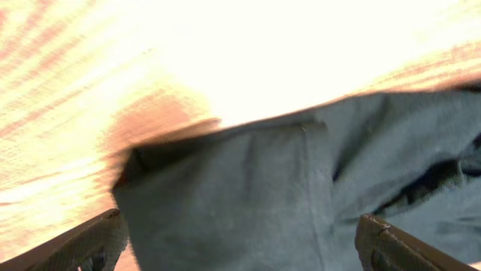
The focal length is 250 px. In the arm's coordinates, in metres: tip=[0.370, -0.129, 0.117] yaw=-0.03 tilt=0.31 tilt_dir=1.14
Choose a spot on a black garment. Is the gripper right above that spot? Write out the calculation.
Black garment: at (244, 198)
Going straight down, the gripper lands at: (223, 154)
Offset right in the image ~ 0.017 m
Offset up in the image ~ -0.036 m
Image right, in the arm's axes = (cos(yaw), sin(yaw)) = (cos(-0.03), sin(-0.03)) = (1.000, -0.030)
Image up, in the arm's axes = (-sin(yaw), cos(yaw)) = (0.030, 1.000)
Move = offset right * image right + offset up * image up = 0.017 * (1.000, -0.030) + (-0.036) * (0.030, 1.000) = (0.016, -0.037) m
Goal = tip + move = (0.370, -0.129) + (0.016, -0.037) = (0.386, -0.166) m
Distance to move = sqrt(0.016**2 + (-0.037)**2) = 0.040 m
Lined up (within 0.02 m)? 0.040 >= 0.02, so no
